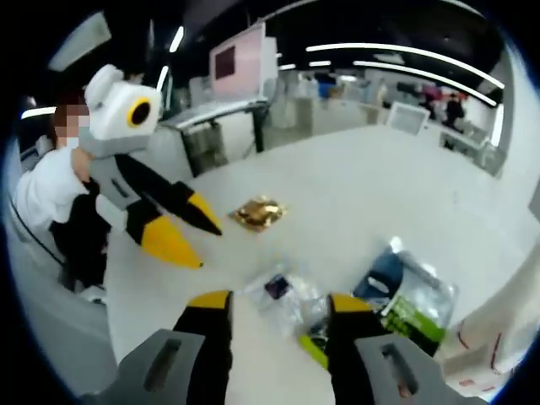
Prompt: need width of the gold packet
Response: 6.0 cm.

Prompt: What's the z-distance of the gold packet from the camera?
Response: 24.6 cm.

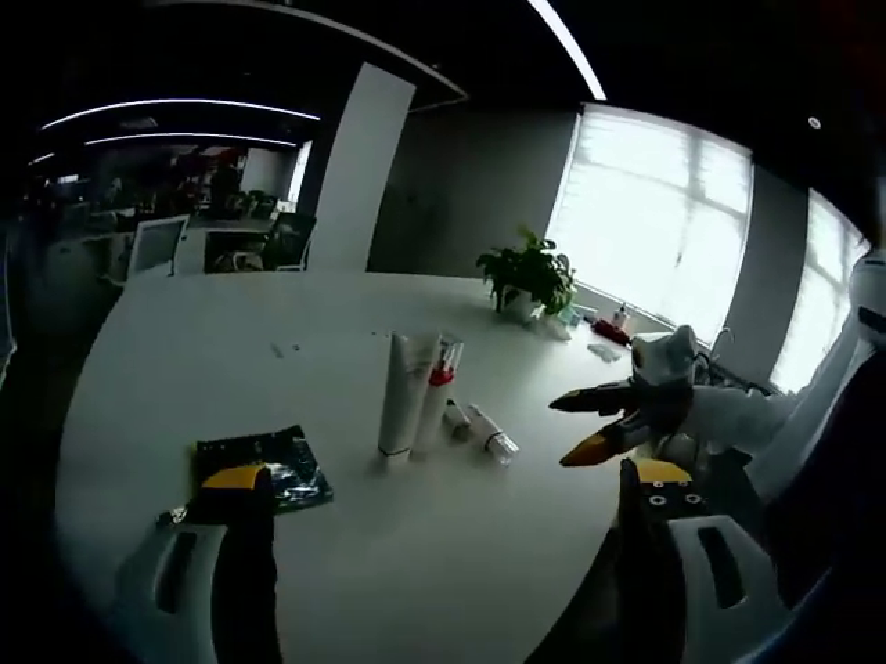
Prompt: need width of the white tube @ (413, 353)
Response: 4.1 cm.

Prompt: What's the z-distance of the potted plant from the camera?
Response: 103.6 cm.

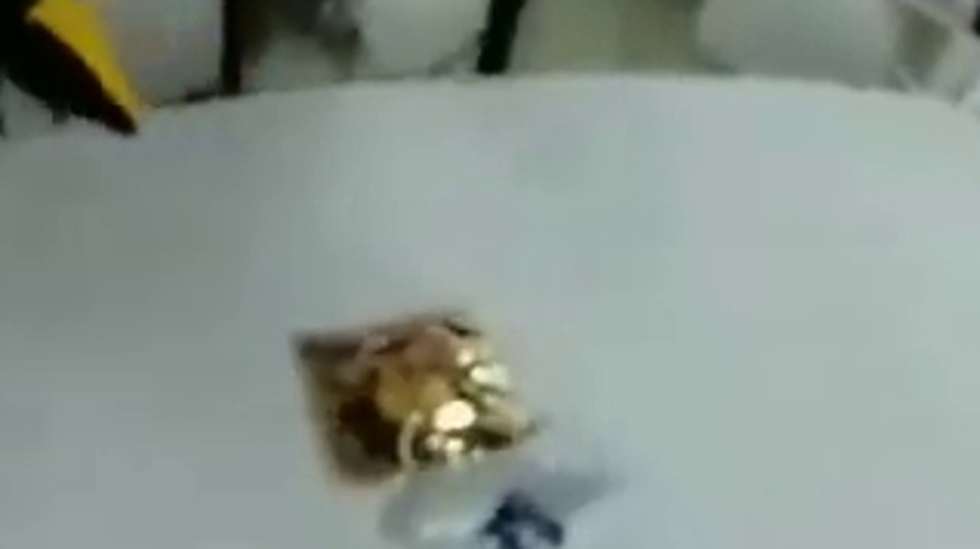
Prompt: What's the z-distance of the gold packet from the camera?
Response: 20.9 cm.

